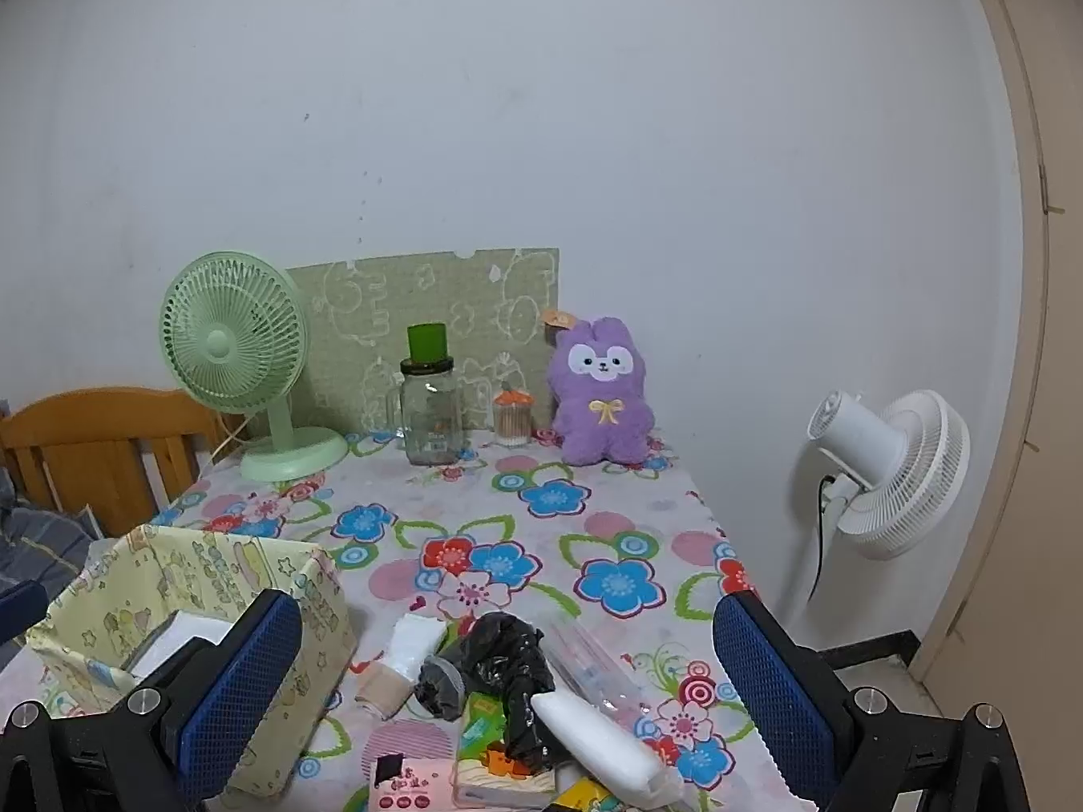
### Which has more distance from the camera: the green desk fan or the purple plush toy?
The purple plush toy.

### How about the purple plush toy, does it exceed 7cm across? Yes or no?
Yes.

